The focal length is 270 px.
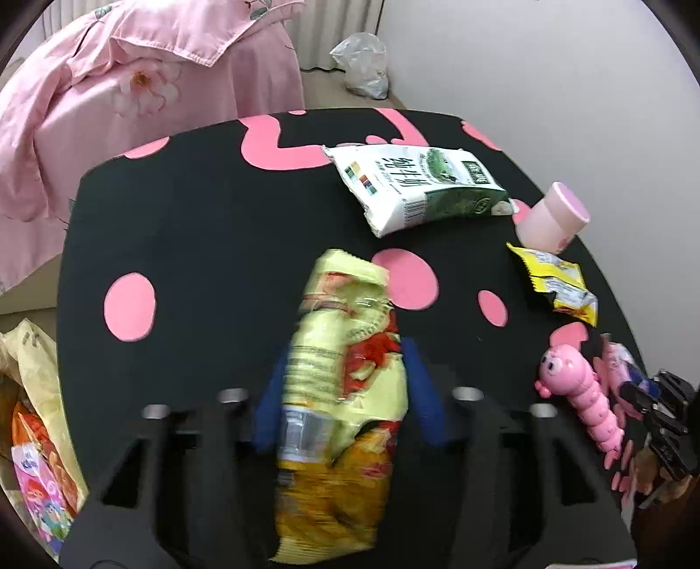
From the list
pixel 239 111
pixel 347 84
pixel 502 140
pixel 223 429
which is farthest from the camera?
pixel 347 84

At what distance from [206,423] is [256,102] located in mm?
357

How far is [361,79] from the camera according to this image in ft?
4.20

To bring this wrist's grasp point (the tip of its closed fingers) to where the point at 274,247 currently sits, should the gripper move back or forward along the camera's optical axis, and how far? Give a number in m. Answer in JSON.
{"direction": "forward", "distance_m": 0.023}

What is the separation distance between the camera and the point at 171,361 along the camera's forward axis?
108mm

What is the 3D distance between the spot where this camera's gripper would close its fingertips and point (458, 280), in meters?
0.09

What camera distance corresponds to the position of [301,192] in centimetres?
18.1

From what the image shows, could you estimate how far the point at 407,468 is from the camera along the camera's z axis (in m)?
0.10

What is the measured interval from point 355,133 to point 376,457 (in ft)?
0.87

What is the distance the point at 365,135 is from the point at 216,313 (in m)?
0.22

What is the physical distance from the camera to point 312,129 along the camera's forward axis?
230mm

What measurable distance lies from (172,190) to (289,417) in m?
0.18

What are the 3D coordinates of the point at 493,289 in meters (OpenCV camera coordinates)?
(0.107, 0.007, 0.175)

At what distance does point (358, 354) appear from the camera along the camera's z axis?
9.9 cm

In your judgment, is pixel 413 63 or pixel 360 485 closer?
pixel 360 485

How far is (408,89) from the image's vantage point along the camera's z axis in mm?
1193

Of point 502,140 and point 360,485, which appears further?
point 502,140

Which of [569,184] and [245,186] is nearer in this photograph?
[245,186]

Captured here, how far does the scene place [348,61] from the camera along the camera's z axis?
3.899 feet

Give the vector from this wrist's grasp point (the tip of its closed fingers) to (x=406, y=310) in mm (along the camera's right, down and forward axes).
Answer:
(34, -17, 20)

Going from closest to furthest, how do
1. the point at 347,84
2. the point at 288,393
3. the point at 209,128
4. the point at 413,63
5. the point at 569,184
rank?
the point at 288,393 < the point at 209,128 < the point at 569,184 < the point at 413,63 < the point at 347,84

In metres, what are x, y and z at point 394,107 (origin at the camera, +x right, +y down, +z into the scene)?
(0.288, -1.035, 1.361)

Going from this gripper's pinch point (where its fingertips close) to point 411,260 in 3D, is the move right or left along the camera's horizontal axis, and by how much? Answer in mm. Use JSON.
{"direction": "right", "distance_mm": 42}

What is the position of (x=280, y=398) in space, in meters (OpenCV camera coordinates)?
(-0.023, 0.040, 0.083)

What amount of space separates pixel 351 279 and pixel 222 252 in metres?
0.08

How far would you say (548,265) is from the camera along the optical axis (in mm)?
172
